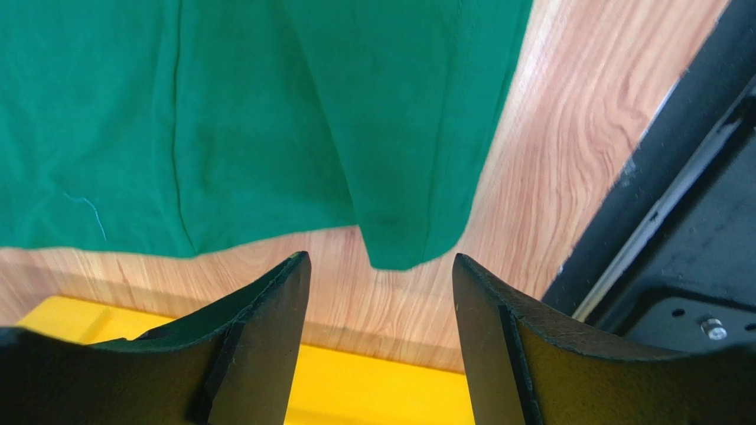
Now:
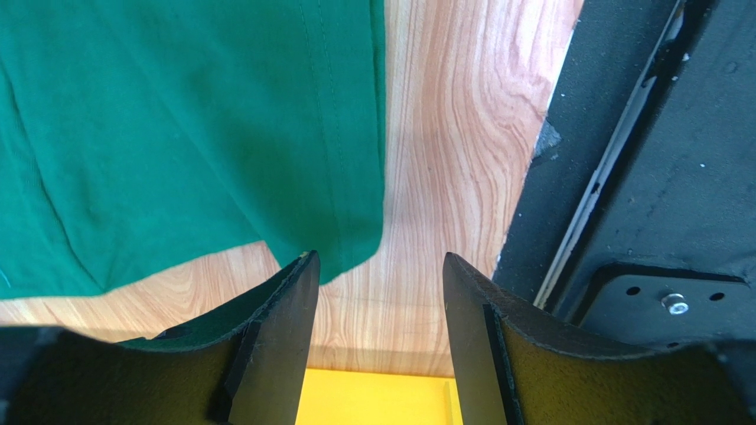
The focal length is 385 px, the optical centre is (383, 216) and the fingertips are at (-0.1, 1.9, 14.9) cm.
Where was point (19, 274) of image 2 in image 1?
[115, 229]
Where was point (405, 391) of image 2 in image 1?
[436, 386]
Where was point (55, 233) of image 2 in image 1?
[170, 195]
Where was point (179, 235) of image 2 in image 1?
[275, 211]
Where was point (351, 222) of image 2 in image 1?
[439, 220]
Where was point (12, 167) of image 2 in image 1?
[151, 130]
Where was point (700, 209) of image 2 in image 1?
[752, 247]
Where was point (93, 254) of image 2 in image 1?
[196, 219]
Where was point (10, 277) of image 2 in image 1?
[107, 231]
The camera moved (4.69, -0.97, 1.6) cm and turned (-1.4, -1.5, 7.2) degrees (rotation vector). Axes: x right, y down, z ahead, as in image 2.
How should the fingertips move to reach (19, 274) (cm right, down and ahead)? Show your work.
Match in image 1: (115, 229)
Lens distortion: small
Corrected for the turn = (115, 229) rotated by (1.4, 1.5, -7.2) degrees = (133, 252)
Disparity in x = 133 − 19 = 114 px
Pixels from centre = 133 − 383 = -250 px
Depth = (focal length × move right − pixels from centre × move ahead) / disparity = (385 × 4.69 − (-250) × 1.6) / 114 = (1805.65 − (-400)) / 114 = 2205.65 / 114 = 19.3 cm
Right of the camera ≈ -18.5 cm
Down from the camera ≈ 3.0 cm
Offset = (right, down, depth) − fingertips = (-18.5, 3.0, 19.3) − (-0.1, 1.9, 14.9) = (-18.4, 1.1, 4.4) cm
Between the fingers? no
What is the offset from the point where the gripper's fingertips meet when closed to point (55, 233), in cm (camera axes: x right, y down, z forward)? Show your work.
Match in image 1: (170, 195)
Lens distortion: small
Corrected for the turn = (170, 195) rotated by (1.4, 1.5, -7.2) degrees = (181, 212)
Disparity in x = 181 − 55 = 126 px
Pixels from centre = 181 − 383 = -202 px
Depth = (focal length × move right − pixels from centre × move ahead) / disparity = (385 × 4.69 − (-202) × 1.6) / 126 = (1805.65 − (-323.2)) / 126 = 2128.85 / 126 = 16.9 cm
Right of the camera ≈ -14.6 cm
Down from the camera ≈ 0.8 cm
Offset = (right, down, depth) − fingertips = (-14.6, 0.8, 16.9) − (-0.1, 1.9, 14.9) = (-14.5, -1.1, 2.0) cm
Between the fingers? no
